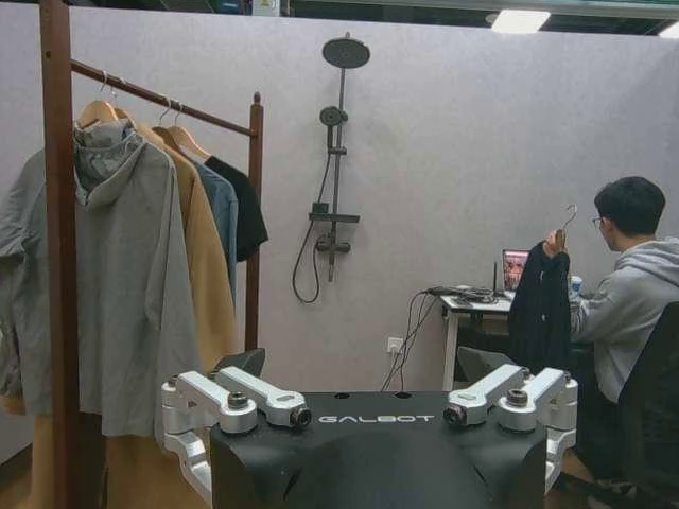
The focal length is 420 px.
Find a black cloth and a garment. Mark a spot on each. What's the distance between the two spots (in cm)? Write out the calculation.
Black cloth: pixel (541, 310), depth ≈ 143.9 cm
Garment: pixel (616, 320), depth ≈ 135.9 cm
Difference in the image plane ≈ 21.4 cm
Depth difference = 143.9 - 135.9 = 8.0 cm
Straight-line distance = √(difference in the image plane² + depth difference²) = √(21.4² + 8.0²) = 22.8 cm
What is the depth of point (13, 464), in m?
1.81
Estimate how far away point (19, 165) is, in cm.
236.3
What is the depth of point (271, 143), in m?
2.37
